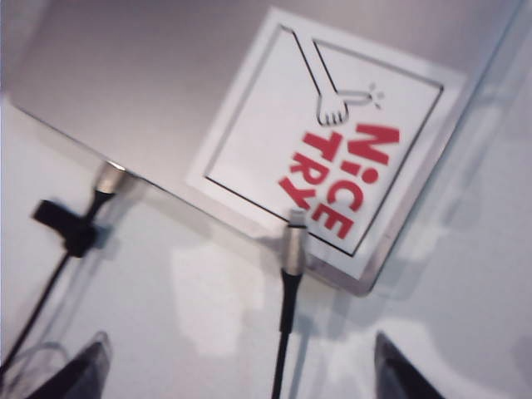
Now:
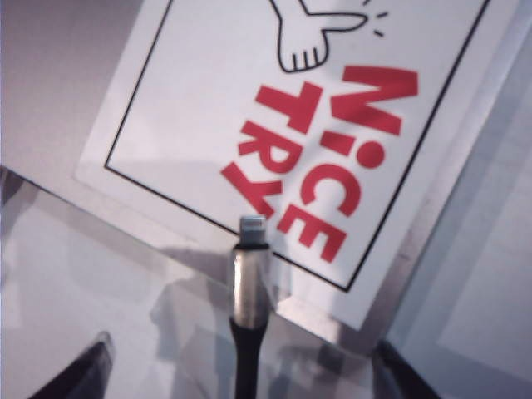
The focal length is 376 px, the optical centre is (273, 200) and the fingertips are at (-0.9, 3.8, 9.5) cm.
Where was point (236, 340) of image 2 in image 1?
[283, 282]
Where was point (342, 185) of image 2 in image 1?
[352, 193]
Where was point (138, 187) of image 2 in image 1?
[224, 189]
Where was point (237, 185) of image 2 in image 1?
[287, 191]
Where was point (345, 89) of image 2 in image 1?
[356, 136]
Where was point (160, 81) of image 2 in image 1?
[244, 126]
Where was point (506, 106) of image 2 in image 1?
[459, 150]
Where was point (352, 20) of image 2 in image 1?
[362, 96]
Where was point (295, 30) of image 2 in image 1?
[328, 101]
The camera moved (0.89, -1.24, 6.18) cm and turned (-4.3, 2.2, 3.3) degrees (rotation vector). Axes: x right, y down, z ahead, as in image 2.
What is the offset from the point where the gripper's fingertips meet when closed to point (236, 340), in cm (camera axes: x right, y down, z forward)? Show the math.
Same point in image 1: (283, 282)
Lens distortion: small
Without the rotation = (283, 282) rotated by (4.3, -2.2, -3.3) degrees = (272, 253)
Disparity in y = 253 - 340 = -87 px
Pixels from centre = 253 - 200 = 53 px
Depth = (focal length * move down - pixels from centre * move ahead) / disparity = (376 * (-1.24) - 53 * 6.18) / (-87) = (-466.24 - 327.54) / (-87) = -793.78 / (-87) = 9.1 cm
Right of the camera = (x - centre x) * depth / focal length = (236 - 273) * 9.1 / 376 = -0.9 cm
Down from the camera = (y - centre y) * depth / focal length = (340 - 200) * 9.1 / 376 = 3.4 cm
From the fingertips = (right, down, depth) - fingertips = (-0.9, 3.4, 9.1) - (-0.9, 3.8, 9.5) = (0.0, -0.4, -0.4) cm
Would closing now pinch that exact spot? yes
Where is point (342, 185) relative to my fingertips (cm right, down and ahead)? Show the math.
Same point in image 1: (352, 193)
Lens distortion: small
Without the rotation = (352, 193) rotated by (4.3, -2.2, -3.3) degrees = (336, 161)
Disparity in y = 161 - 185 = -24 px
Pixels from centre = 161 - 200 = -39 px
Depth = (focal length * move down - pixels from centre * move ahead) / disparity = (376 * (-1.24) - (-39) * 6.18) / (-24) = (-466.24 - (-241.02)) / (-24) = -225.22 / (-24) = 9.4 cm
Right of the camera = (x - centre x) * depth / focal length = (342 - 273) * 9.4 / 376 = 1.7 cm
Down from the camera = (y - centre y) * depth / focal length = (185 - 200) * 9.4 / 376 = -0.4 cm
From the fingertips = (right, down, depth) - fingertips = (1.7, -0.4, 9.4) - (-0.9, 3.8, 9.5) = (2.6, -4.2, -0.1) cm
Would closing now pinch that exact spot? no
